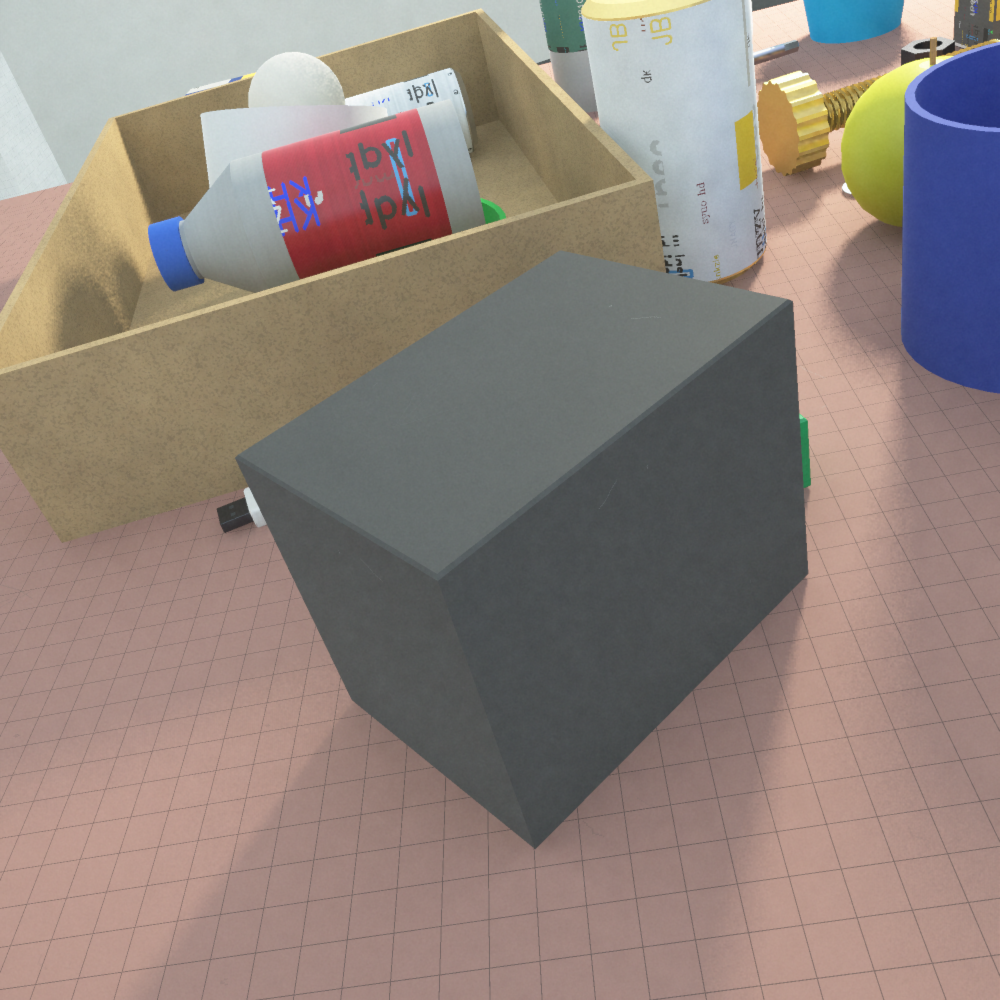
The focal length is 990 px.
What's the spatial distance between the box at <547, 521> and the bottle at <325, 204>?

roughly 257 mm

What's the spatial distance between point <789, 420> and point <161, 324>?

roughly 226 mm

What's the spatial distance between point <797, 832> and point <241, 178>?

roughly 330 mm

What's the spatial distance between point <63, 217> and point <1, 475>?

roughly 139 mm

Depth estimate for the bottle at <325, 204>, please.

roughly 408 mm

